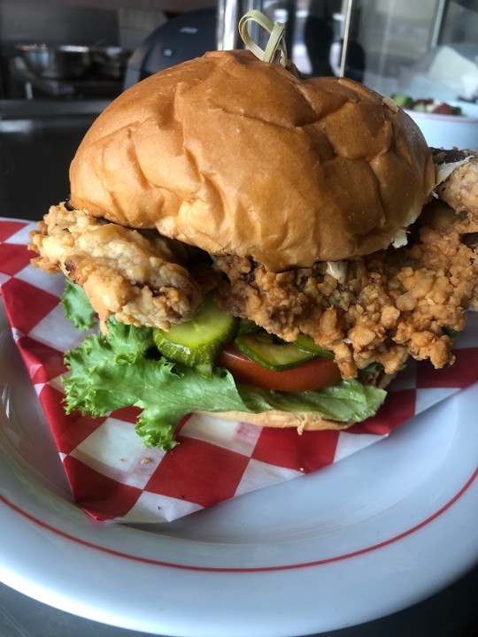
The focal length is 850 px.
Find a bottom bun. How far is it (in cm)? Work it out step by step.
Location: (297, 416)
Endpoints: (196, 412), (391, 380)
Size in the image = sqrt((391 - 196)^2 + (412 - 380)^2) = 198 px
Physical size: about 7.1 cm
Depth = focal length * physical size / size in the image = 850 * 7.1 / 198 = 30.5 cm
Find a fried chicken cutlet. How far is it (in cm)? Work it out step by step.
Location: (122, 267)
Endpoints: (32, 232), (202, 299)
Size in the image = sqrt((202 - 32)^2 + (299 - 232)^2) = 183 px
Physical size: about 5.5 cm
Depth = focal length * physical size / size in the image = 850 * 5.5 / 183 = 25.5 cm
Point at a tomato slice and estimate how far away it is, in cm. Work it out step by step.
Location: (279, 379)
Endpoints: (215, 364), (339, 379)
Size in the image = sqrt((339 - 215)^2 + (379 - 364)^2) = 125 px
Physical size: about 4.3 cm
Depth = focal length * physical size / size in the image = 850 * 4.3 / 125 = 29.2 cm
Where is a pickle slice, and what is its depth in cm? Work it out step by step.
Location: (197, 337)
Endpoints: (165, 356), (235, 317)
Size in the image = sqrt((235 - 165)^2 + (356 - 317)^2) = 80 px
Physical size: about 2.7 cm
Depth = focal length * physical size / size in the image = 850 * 2.7 / 80 = 28.7 cm
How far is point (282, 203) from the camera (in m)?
0.25
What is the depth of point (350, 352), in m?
0.28
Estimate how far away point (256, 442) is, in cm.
30.6
